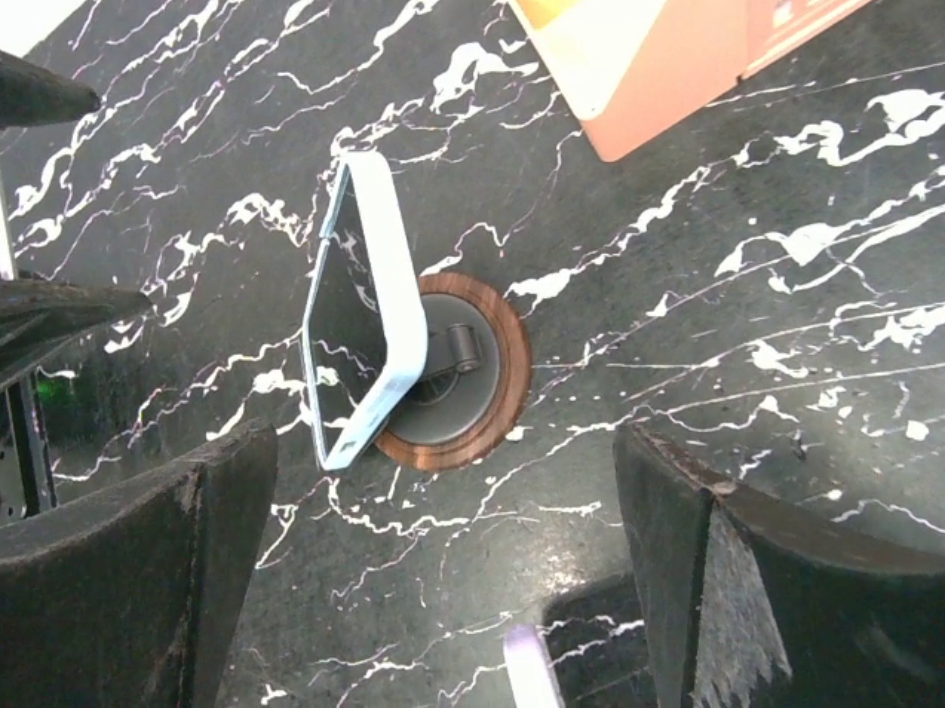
In the gripper's forward direction, the gap from the tips to the round wooden phone stand located at (488, 385) measures 0.094 m.
Relative to the jaws, the side-to-side position of the round wooden phone stand located at (488, 385) is 0.014 m to the right.
